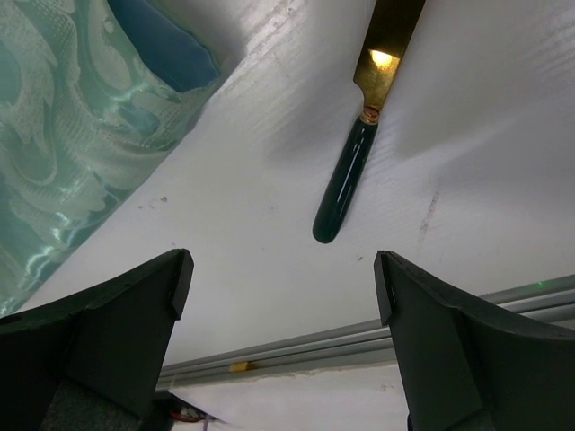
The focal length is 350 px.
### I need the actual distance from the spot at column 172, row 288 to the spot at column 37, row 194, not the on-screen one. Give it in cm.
16.7 centimetres.

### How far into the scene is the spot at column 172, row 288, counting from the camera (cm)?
13.6 centimetres.

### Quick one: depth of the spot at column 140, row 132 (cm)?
15.9 centimetres.

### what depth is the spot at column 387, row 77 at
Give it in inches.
5.4 inches.

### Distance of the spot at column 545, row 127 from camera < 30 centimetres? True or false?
True.

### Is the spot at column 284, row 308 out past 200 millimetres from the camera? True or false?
True.

